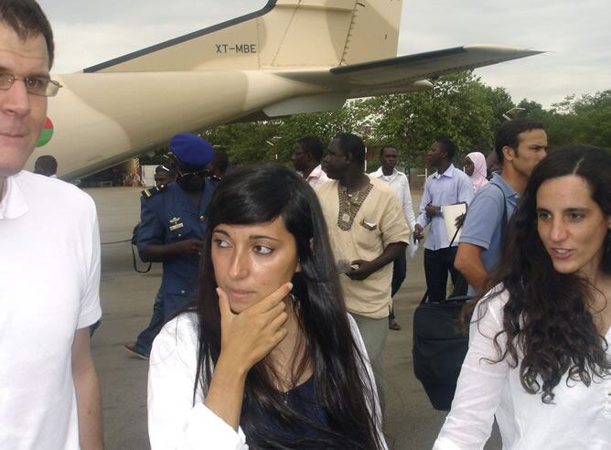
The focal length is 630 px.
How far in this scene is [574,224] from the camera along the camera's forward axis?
1.85 meters

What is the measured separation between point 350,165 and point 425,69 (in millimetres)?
7062

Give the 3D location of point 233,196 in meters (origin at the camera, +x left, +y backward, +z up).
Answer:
(0.18, -1.60, 0.07)

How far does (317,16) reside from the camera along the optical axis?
12.1 m

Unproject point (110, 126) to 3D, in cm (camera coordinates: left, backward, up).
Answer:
(288, -927, 145)

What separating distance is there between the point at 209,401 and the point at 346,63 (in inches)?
468

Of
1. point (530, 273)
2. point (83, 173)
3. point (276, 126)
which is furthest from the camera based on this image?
point (276, 126)

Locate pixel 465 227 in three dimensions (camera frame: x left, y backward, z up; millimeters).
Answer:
(-831, -3277, -12)

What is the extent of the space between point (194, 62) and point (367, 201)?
24.2 feet

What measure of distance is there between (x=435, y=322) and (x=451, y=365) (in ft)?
0.68

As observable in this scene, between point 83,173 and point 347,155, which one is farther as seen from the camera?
point 83,173

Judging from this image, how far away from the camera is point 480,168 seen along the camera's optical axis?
7832 millimetres

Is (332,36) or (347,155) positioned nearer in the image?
(347,155)

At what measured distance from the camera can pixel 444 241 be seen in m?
5.86

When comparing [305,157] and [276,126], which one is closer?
[305,157]

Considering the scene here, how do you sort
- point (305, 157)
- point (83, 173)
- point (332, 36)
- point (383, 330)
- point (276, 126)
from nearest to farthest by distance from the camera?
1. point (383, 330)
2. point (305, 157)
3. point (83, 173)
4. point (332, 36)
5. point (276, 126)

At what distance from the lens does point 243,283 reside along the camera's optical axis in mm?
1501

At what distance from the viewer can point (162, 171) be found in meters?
8.95

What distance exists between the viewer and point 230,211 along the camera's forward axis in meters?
1.58

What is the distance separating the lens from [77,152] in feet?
30.0

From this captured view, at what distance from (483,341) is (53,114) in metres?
8.23

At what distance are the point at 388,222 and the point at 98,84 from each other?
6590 millimetres

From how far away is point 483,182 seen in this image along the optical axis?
7.76 m
